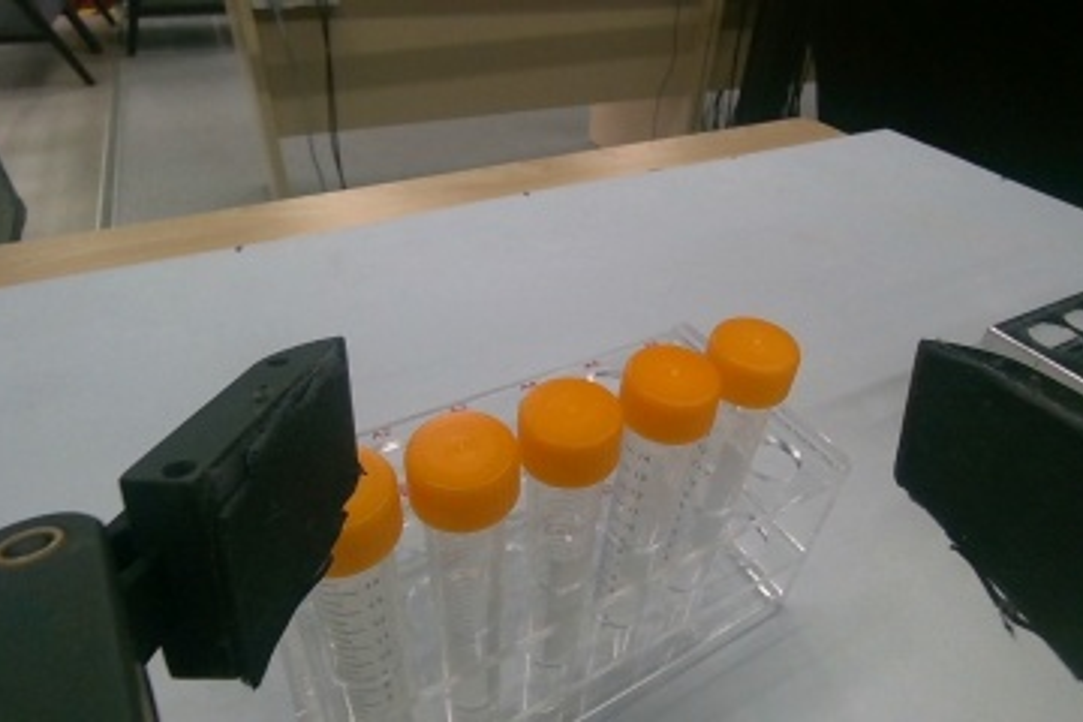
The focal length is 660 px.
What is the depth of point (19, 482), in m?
0.256
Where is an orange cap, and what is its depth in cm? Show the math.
Position in the image: (573, 431)
Edges: (571, 377), (571, 485)
Size in pixels = 485 - 377 = 108 px
Physical size ≈ 2.2 cm
Distance from the camera = focal length * physical size / size in pixels = 660 * 2.2 / 108 = 13.4 cm
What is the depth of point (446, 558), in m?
0.126
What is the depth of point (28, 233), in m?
1.790
